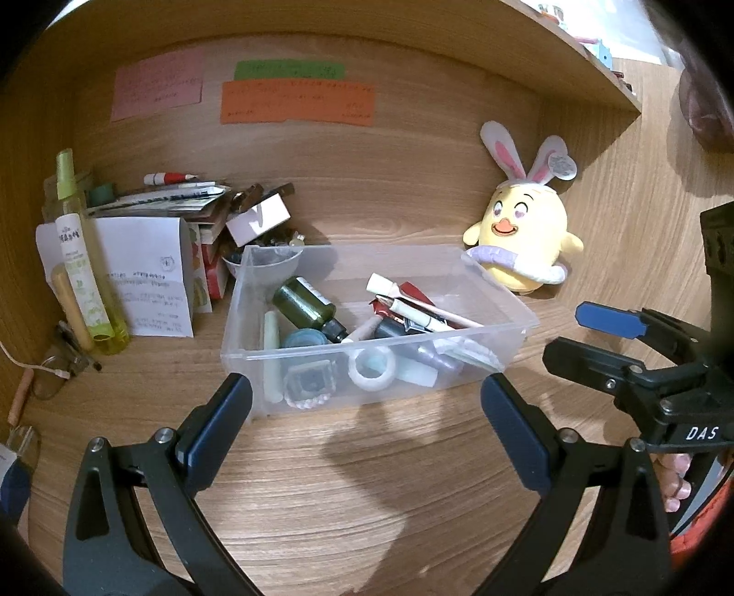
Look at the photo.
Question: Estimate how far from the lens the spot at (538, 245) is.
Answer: 339 millimetres

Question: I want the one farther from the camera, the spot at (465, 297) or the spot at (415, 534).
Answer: the spot at (465, 297)

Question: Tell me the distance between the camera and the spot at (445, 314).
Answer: 276 millimetres

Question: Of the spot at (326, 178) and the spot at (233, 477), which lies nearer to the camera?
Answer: the spot at (233, 477)

